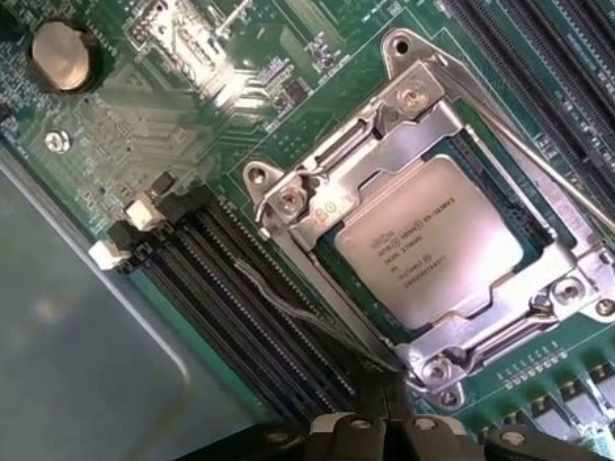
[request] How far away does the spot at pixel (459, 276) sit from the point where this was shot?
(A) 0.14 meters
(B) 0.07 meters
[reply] A
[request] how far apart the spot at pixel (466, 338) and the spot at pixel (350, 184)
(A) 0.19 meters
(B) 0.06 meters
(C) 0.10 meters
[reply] B
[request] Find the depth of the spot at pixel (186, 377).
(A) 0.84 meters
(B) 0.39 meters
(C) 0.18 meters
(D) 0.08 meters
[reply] C
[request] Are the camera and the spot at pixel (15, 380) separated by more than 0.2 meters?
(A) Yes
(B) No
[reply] B
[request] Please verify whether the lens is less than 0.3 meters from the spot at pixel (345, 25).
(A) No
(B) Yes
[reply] B
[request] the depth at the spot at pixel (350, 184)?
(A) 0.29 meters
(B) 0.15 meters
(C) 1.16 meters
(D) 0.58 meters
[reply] B
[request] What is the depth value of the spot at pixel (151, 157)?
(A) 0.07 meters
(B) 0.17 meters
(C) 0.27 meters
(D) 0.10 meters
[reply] B
